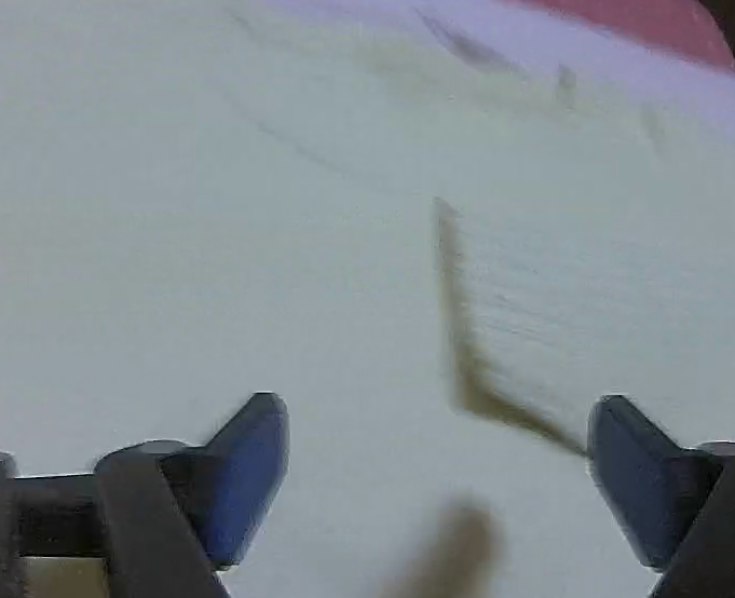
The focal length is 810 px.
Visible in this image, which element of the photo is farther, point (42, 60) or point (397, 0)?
point (397, 0)

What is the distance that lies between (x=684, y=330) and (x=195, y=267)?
15.0 centimetres

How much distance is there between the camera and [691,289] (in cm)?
25.4

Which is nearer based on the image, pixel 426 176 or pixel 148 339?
pixel 148 339

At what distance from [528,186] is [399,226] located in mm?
55

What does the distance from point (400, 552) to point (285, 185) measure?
0.105 meters

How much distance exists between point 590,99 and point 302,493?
0.205 meters

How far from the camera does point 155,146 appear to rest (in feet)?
0.703

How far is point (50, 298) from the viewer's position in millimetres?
177

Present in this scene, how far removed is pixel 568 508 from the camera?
0.190 m

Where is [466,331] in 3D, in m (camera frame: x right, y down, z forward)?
(0.026, 0.009, 0.213)

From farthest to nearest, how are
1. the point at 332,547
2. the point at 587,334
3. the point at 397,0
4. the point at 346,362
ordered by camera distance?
the point at 397,0 → the point at 587,334 → the point at 346,362 → the point at 332,547

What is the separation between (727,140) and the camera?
322 millimetres

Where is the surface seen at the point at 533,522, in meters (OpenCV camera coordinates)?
(0.039, 0.054, 0.185)

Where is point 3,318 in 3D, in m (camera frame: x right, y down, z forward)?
(-0.082, 0.006, 0.169)

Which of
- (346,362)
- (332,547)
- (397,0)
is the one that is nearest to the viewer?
(332,547)

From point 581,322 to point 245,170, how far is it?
0.345 feet

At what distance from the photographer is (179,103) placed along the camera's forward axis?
227 millimetres

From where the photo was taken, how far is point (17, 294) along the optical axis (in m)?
0.174

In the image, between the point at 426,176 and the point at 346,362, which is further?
the point at 426,176

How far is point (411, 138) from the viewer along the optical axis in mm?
254

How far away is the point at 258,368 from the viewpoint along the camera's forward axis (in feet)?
0.611

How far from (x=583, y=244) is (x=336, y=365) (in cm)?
10.0
